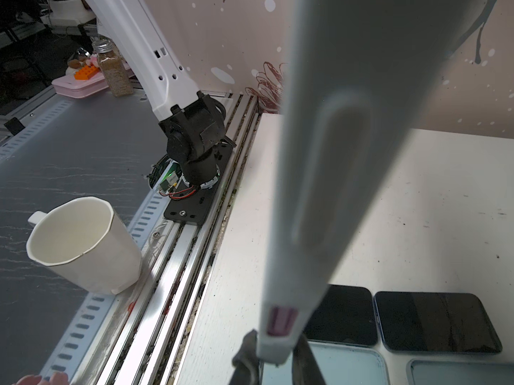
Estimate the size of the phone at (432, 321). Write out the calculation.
True size ~ 15.1 cm
Opposite edges: (377, 321), (491, 323)
Size in pixels = sqrt((491 - 377)**2 + (323 - 321)**2) = 114 px
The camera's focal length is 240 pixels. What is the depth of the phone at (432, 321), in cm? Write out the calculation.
Depth = focal length * true size / size in pixels = 240 * 15.1 / 114 = 31.8 cm
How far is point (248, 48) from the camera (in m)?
0.588
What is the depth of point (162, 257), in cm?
37.1
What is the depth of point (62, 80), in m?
0.614
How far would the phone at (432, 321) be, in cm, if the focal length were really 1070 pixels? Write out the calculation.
Depth = focal length * true size / size in pixels = 1070 * 15.1 / 114 = 141.7 cm
